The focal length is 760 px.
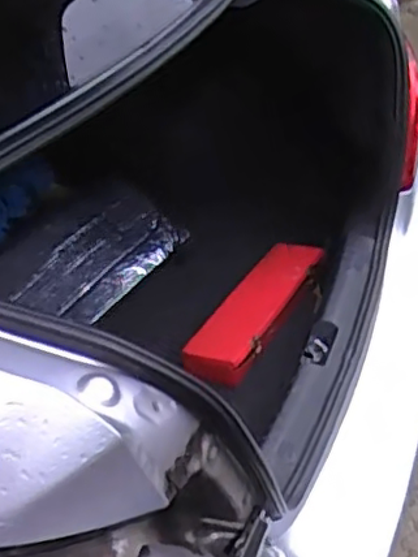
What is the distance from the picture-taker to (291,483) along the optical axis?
0.991 m

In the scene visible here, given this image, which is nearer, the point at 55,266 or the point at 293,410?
the point at 293,410

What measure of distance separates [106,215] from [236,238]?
313 millimetres

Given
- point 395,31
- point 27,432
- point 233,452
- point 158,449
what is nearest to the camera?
point 27,432

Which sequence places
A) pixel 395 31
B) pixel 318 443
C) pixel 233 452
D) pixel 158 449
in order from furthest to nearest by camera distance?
pixel 395 31 > pixel 318 443 > pixel 233 452 > pixel 158 449

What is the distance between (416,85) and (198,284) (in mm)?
661

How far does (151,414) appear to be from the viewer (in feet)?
2.005

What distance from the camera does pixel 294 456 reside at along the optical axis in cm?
103.6

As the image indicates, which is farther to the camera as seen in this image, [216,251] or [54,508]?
[216,251]

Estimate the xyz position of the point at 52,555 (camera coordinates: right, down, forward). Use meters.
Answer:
(-0.150, 0.267, 0.729)

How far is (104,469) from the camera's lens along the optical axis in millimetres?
544

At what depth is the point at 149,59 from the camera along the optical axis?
1.050 metres

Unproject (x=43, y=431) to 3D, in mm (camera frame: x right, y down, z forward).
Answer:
(-114, 106, 529)

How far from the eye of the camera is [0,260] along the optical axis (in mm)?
1637

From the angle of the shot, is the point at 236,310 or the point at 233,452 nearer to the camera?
the point at 233,452

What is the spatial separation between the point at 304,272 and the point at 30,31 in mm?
749

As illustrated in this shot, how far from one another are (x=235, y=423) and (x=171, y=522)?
0.535ft

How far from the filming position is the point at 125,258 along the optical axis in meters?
1.611

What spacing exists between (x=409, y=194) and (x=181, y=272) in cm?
55.8

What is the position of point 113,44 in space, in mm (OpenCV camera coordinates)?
(-122, -303, 1005)

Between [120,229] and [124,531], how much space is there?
39.46 inches

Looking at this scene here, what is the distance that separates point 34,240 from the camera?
5.488 ft

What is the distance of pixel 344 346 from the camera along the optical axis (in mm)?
1218
